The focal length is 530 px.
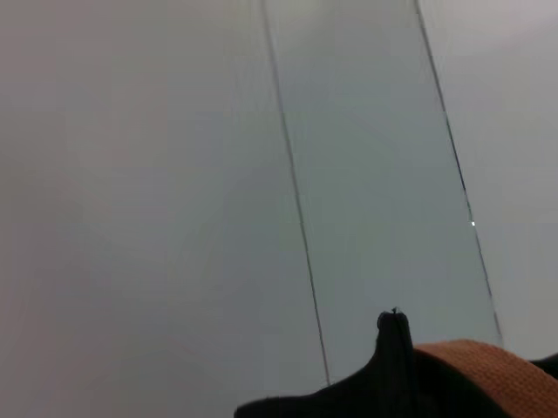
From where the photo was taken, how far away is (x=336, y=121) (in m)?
0.793

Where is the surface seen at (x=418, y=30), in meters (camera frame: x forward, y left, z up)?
(0.958, -0.261, 0.324)

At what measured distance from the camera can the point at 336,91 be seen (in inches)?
31.89

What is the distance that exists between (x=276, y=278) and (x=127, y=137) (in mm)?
241

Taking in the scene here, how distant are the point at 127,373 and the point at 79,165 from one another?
0.210 metres

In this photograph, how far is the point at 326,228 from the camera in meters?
0.720

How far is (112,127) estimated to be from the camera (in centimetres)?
56.2

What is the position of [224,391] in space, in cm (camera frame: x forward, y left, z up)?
(57.2, 5.2, -19.3)

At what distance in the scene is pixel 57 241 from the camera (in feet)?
1.641

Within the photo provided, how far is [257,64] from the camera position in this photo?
2.386ft

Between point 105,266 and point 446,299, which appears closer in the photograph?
point 105,266

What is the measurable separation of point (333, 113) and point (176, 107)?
0.265 m

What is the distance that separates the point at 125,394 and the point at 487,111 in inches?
28.19

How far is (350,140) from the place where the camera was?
797 mm

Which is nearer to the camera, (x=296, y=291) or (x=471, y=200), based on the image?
(x=296, y=291)

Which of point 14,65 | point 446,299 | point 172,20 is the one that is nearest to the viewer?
point 14,65

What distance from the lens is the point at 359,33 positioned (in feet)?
2.858

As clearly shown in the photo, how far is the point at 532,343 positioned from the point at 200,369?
1.803 ft

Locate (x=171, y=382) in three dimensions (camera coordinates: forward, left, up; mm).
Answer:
(540, 103, -173)

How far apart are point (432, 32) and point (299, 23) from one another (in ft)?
0.971

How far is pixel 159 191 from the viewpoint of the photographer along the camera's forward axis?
0.584 metres

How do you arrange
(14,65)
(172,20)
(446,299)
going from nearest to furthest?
(14,65)
(172,20)
(446,299)

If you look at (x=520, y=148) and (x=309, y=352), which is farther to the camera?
(x=520, y=148)
